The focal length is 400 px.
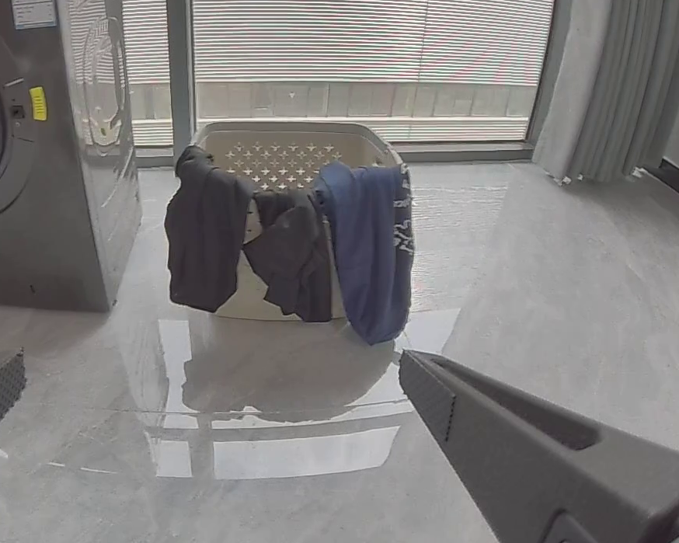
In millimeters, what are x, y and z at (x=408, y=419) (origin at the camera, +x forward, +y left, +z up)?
(757, -128, -262)

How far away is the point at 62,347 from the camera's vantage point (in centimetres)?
69.4

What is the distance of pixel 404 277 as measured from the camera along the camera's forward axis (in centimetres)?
76.7

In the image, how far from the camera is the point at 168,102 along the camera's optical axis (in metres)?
1.208

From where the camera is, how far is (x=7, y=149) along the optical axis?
48.9 centimetres

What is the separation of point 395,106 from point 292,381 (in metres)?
1.132

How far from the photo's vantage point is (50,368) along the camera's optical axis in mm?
654

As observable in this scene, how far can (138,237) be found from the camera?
99.3 cm

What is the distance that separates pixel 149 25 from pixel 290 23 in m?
0.480

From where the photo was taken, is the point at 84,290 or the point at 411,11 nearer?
the point at 84,290

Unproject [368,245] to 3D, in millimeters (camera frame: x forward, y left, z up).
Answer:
(705, -49, 42)

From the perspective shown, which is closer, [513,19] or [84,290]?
[84,290]

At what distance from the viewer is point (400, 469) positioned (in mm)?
682

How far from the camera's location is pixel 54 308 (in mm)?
737

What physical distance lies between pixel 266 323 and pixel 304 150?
38.4 cm

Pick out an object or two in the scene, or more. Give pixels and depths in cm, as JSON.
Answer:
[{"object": "basket", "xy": [292, 154], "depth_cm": 87.6}]

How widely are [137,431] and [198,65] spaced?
1121mm

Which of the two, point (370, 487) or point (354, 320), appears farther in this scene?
point (354, 320)
